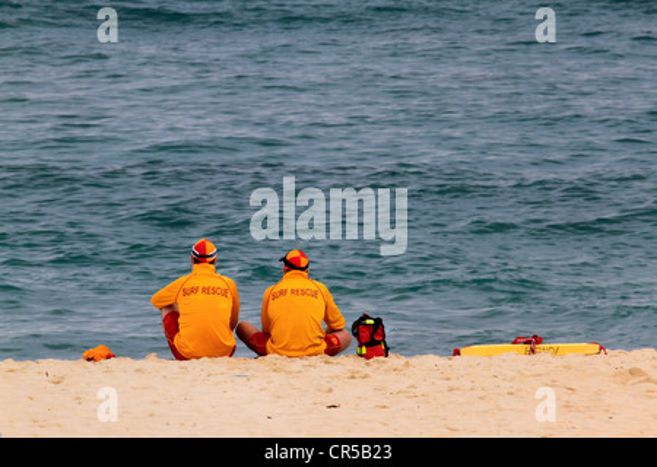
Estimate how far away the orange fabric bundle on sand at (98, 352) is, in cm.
1992.2
